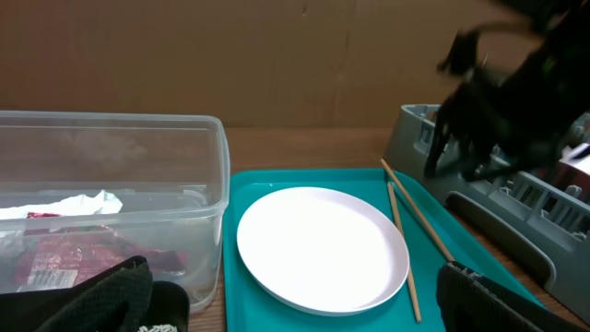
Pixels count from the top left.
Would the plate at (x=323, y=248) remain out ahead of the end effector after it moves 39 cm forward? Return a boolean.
False
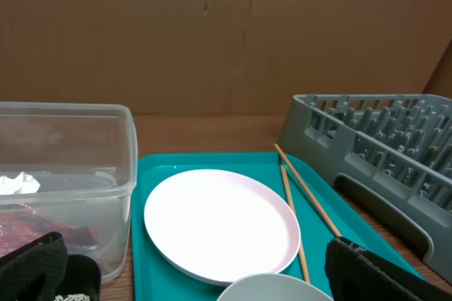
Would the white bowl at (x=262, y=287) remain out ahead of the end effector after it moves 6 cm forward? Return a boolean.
True
